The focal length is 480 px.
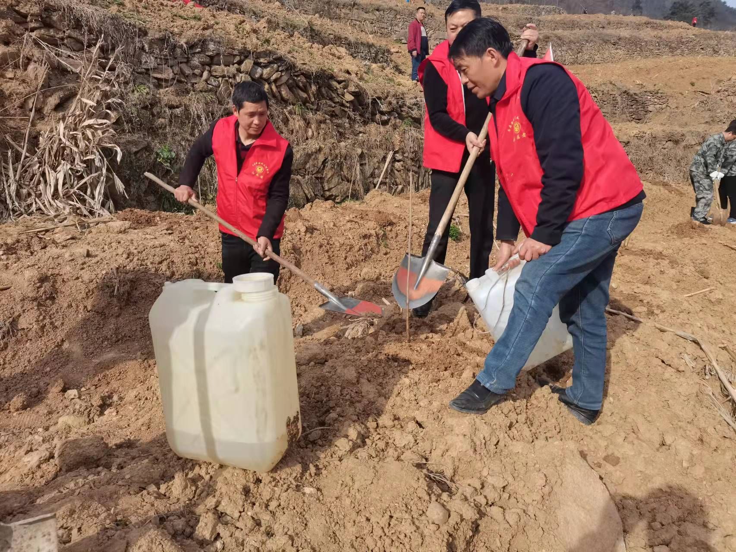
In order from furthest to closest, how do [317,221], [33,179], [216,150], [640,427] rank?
[317,221] > [33,179] > [216,150] > [640,427]

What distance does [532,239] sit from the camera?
81.7 inches

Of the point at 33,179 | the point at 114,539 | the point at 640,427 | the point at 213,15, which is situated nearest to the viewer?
the point at 114,539

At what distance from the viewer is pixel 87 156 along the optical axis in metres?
4.84

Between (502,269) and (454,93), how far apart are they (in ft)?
4.06

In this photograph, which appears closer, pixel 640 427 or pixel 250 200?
pixel 640 427

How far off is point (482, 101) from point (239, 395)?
2350 millimetres

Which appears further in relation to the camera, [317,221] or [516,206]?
[317,221]

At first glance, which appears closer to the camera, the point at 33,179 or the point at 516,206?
the point at 516,206

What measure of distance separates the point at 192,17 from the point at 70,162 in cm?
385

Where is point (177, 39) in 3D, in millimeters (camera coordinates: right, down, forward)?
(-2523, -3138, 6422)

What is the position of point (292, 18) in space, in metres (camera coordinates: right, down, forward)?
(-1.80, -6.16, 11.62)

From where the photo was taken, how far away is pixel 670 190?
980cm

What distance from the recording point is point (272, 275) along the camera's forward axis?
5.32 feet

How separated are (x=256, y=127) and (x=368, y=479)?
196cm

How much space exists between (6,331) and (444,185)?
3158 millimetres

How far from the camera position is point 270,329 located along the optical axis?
1697mm

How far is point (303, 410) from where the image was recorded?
2.41 m

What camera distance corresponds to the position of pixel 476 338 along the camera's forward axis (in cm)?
314

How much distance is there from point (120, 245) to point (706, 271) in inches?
229

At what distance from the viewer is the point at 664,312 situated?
3.86 m

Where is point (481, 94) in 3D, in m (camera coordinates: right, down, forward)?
(0.50, -0.79, 2.11)

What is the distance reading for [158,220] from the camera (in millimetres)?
4988
